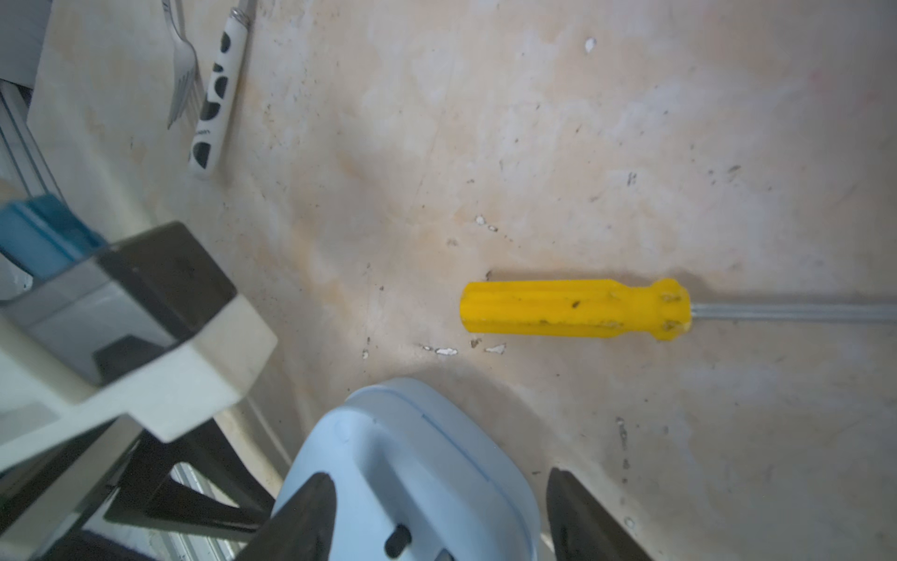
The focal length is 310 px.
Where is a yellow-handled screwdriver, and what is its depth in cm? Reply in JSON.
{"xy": [568, 308], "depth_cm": 10.0}
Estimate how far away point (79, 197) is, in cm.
28.8
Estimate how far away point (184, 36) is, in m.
0.205
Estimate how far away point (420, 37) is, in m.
0.133
